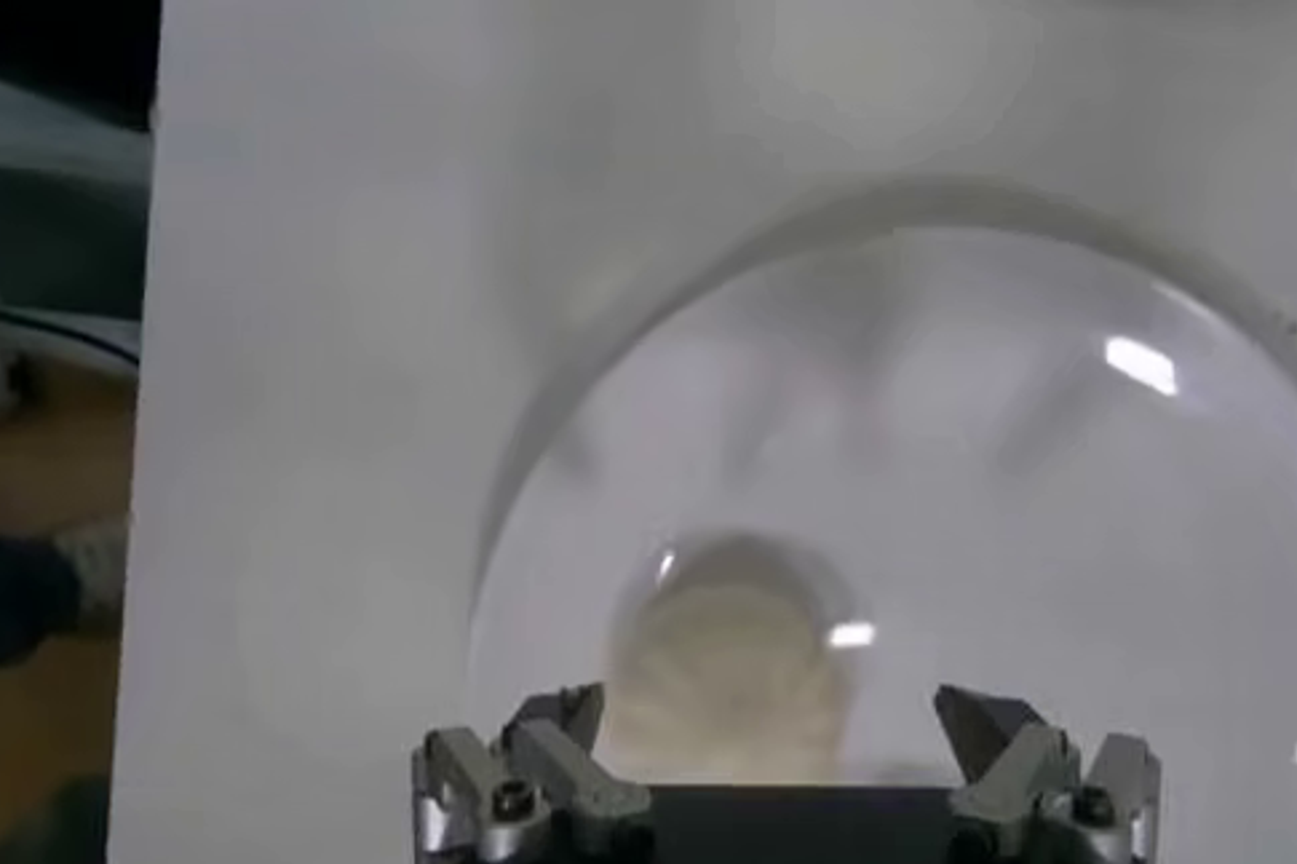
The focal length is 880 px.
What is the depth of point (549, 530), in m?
0.292
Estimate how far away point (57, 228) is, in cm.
78.8
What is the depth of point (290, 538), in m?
0.306
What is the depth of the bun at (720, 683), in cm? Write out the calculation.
True size: about 8.5 cm
Edges: (608, 683), (849, 683)
Apparent size = 849 - 608 = 241 px
Depth = focal length * true size / apparent size = 880 * 8.5 / 241 = 31.0 cm
